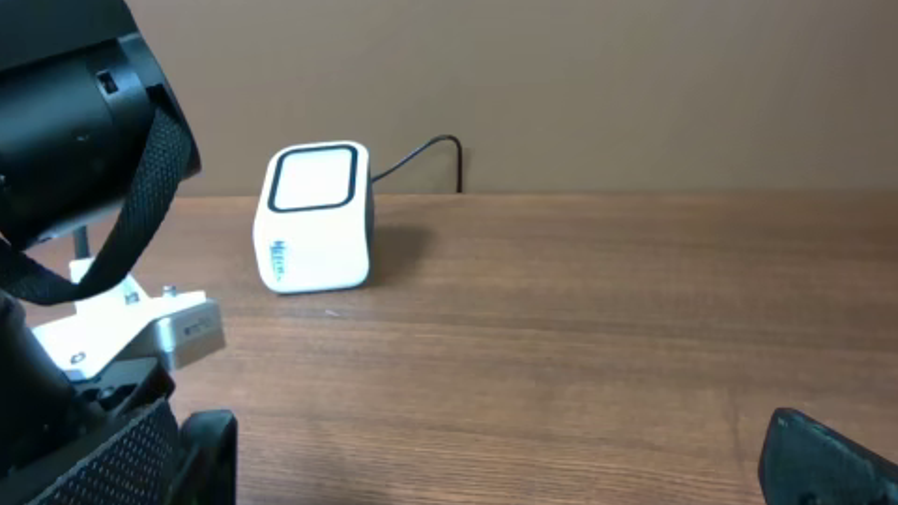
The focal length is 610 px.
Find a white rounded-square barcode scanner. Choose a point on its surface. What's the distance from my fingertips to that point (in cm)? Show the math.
Where the fingertips would meet: pixel (468, 436), depth ≈ 9.5 cm
White rounded-square barcode scanner: pixel (315, 216), depth ≈ 48.2 cm
Forward = object depth - fingertip depth = 48.2 - 9.5 = 38.7 cm
Right of the fingertips ≈ -12.2 cm
Down from the fingertips ≈ -3.3 cm
Straight-line distance = sqrt(forward^2 + right^2 + down^2) = sqrt(38.7^2 + (-12.2)^2 + (-3.3)^2) = 40.7 cm
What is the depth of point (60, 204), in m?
0.16
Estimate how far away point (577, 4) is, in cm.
54.5
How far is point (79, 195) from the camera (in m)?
0.16
